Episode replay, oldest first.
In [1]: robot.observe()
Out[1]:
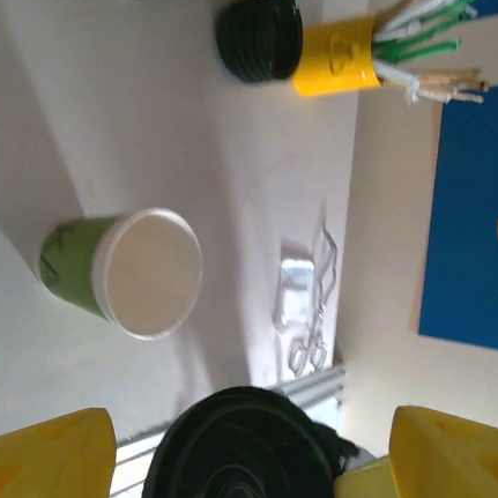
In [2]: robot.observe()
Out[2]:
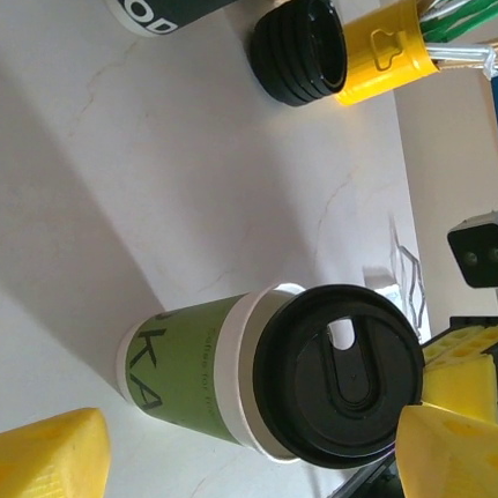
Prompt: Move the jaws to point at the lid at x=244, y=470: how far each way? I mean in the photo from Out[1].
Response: 0.002 m left, then 0.076 m down

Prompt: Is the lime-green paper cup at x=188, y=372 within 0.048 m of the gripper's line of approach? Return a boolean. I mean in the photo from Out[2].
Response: False

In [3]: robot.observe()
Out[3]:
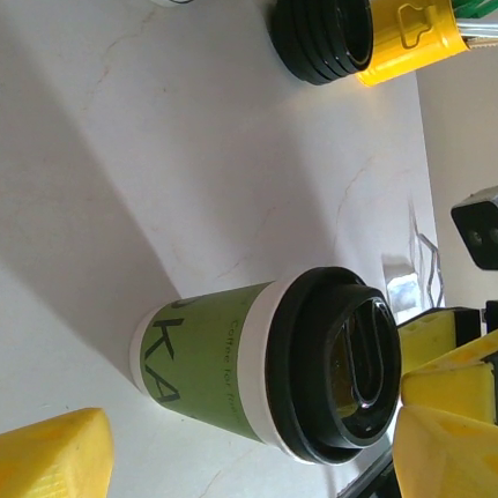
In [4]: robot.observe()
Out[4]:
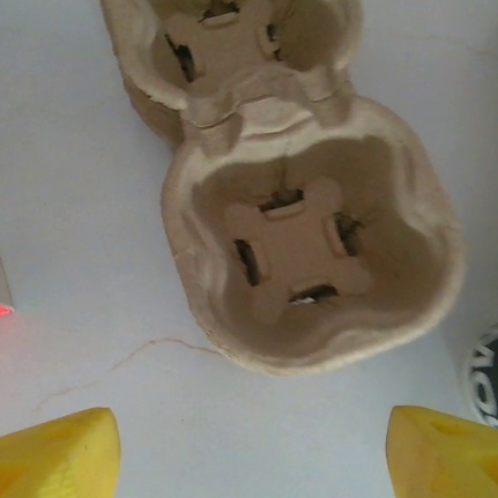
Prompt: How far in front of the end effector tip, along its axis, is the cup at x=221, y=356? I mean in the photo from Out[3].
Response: 0.094 m

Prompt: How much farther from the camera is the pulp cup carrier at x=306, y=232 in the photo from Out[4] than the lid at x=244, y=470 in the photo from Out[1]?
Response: 0.036 m

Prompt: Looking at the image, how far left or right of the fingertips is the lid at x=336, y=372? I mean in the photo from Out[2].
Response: 0.038 m right

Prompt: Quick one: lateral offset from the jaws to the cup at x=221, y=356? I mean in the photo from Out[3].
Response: 0.012 m left

